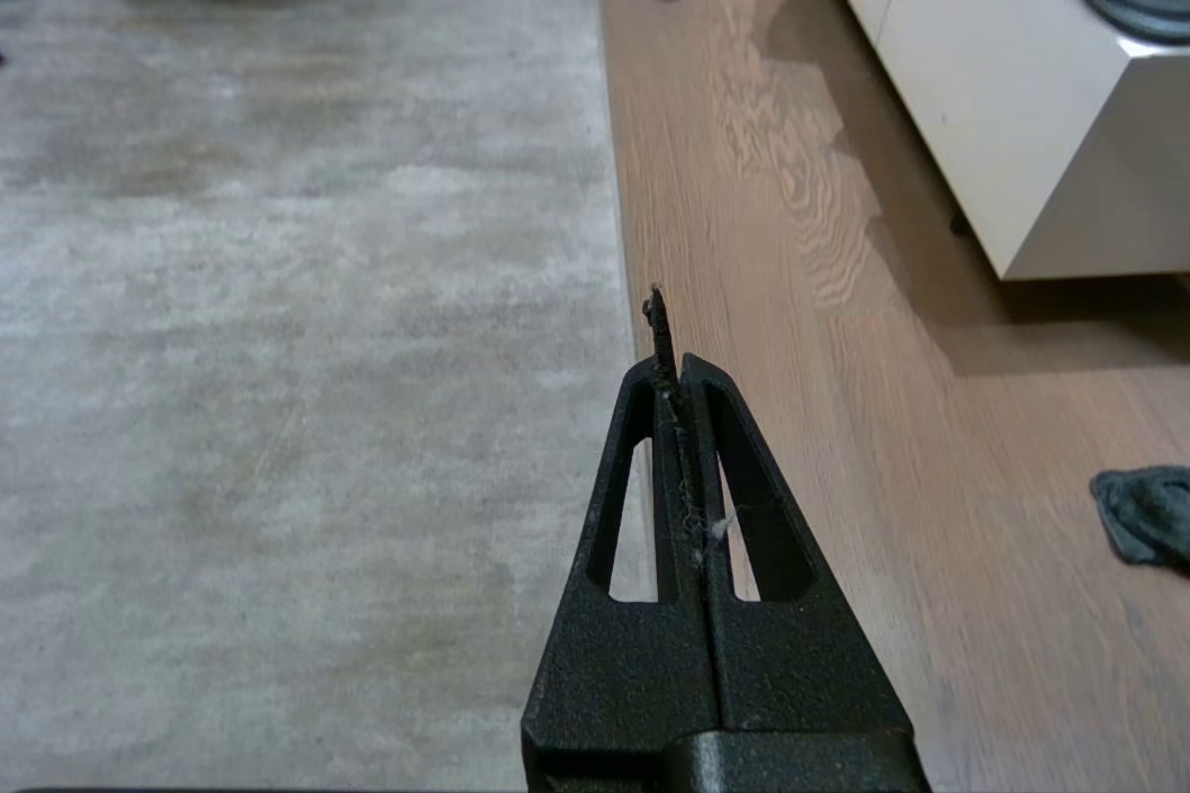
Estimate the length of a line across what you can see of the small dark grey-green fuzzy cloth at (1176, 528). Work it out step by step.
True size ≈ 11.5 cm
Edge pixels: (1174, 568), (1180, 467)
Size in pixels = √((1180 - 1174)² + (568 - 467)²) = 101 px
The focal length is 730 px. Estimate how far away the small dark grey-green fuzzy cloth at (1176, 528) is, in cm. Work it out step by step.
Depth = focal length × true size / size in pixels = 730 × 11.5 / 101 = 83.1 cm
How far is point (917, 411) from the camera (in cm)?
93.7
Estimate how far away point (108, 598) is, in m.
0.789
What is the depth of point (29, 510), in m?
0.849
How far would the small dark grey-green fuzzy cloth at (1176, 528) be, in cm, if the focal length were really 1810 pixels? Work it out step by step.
Depth = focal length × true size / size in pixels = 1810 × 11.5 / 101 = 206.1 cm
